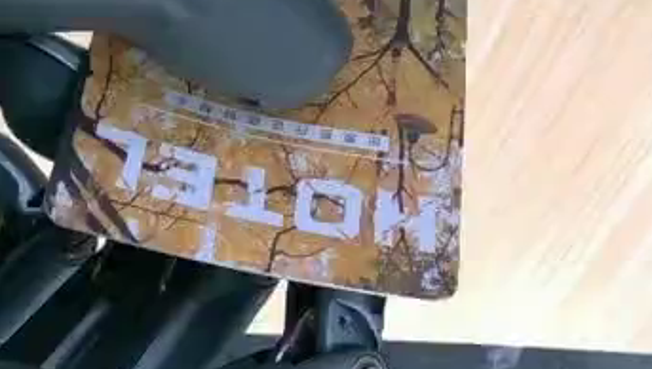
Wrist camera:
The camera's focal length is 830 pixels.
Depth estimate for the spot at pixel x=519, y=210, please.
0.357 m
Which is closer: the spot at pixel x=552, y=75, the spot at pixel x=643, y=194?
The spot at pixel x=552, y=75
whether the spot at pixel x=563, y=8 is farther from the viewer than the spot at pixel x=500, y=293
No
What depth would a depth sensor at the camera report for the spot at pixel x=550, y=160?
0.344 m
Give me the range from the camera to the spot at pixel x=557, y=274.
0.393 m
